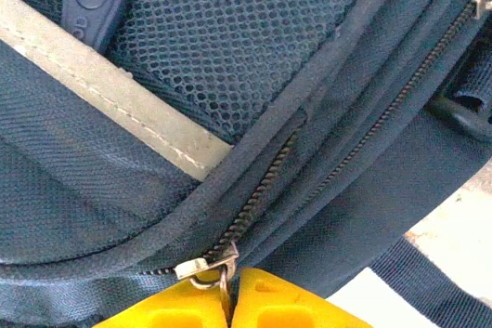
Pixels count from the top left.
| up/down move to align with the bag near x=40, y=181 (tool frame) (mm) | up: 30 |
| lateral correction for the bag near x=40, y=181 (mm) | left: 44 |
